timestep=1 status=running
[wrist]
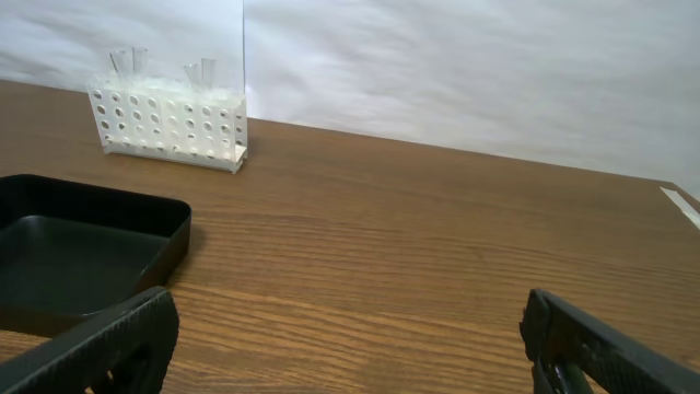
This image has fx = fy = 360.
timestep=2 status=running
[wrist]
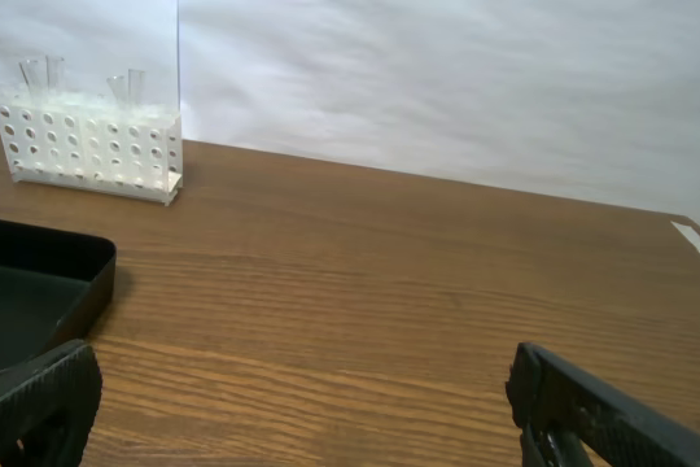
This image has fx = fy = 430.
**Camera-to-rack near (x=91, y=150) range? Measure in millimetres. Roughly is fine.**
about 446 millimeters

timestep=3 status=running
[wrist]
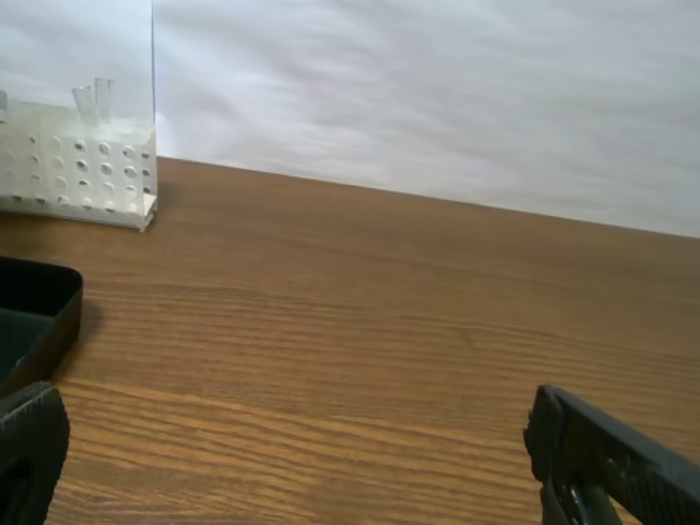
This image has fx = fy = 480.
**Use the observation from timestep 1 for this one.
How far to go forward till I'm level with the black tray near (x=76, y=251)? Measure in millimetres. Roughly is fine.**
about 181 millimeters

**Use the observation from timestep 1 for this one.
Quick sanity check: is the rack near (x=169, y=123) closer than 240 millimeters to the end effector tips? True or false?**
false

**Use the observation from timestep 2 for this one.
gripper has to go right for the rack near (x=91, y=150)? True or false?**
false

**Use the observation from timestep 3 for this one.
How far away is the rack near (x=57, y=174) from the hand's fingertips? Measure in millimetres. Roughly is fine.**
about 428 millimeters

